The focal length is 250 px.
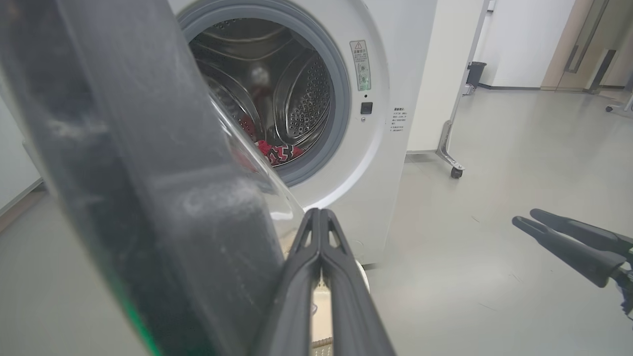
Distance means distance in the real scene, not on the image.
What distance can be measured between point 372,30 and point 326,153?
0.21 m

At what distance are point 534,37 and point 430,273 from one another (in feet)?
9.85

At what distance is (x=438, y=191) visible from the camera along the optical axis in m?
1.03

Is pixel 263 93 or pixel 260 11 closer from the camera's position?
pixel 260 11

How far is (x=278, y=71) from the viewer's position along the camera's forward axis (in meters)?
0.66

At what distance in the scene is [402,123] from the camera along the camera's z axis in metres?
0.45

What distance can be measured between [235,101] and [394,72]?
1.434 feet

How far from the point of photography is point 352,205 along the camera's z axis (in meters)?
0.53

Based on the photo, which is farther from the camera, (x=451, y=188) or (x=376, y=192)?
(x=451, y=188)

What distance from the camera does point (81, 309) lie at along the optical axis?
0.53 m

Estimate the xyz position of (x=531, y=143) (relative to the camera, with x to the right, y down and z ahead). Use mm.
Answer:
(1396, -226, 1549)

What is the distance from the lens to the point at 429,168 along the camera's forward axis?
119.8 cm

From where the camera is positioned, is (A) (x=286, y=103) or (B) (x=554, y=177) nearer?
(A) (x=286, y=103)

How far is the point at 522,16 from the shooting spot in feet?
7.41

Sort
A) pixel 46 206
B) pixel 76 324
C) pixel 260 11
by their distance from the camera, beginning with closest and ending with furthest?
pixel 260 11
pixel 76 324
pixel 46 206

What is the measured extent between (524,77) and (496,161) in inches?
80.38

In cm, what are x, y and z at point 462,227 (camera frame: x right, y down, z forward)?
(51.6, 17.6, 84.7)

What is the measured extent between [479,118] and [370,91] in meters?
1.95

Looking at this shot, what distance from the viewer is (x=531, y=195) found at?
3.400 ft

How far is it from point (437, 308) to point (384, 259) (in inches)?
7.12

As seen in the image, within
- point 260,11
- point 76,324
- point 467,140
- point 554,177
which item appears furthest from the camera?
point 467,140

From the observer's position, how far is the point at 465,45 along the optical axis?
0.97m

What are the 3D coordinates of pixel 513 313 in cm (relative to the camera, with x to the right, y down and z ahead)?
(49.5, 34.0, 57.5)
